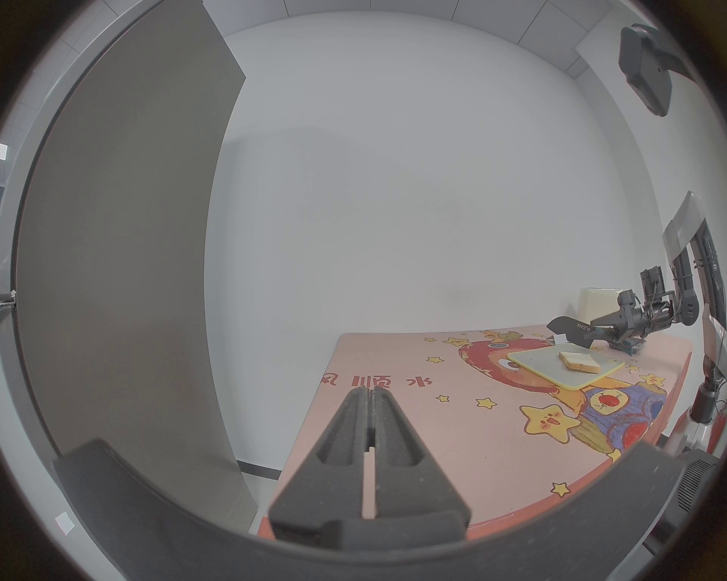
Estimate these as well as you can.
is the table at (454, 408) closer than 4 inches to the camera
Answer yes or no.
no

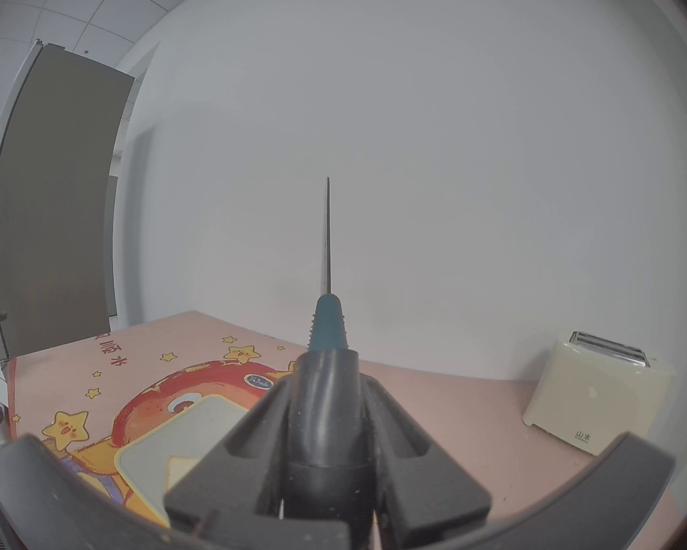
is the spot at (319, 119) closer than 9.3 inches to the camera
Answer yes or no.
no

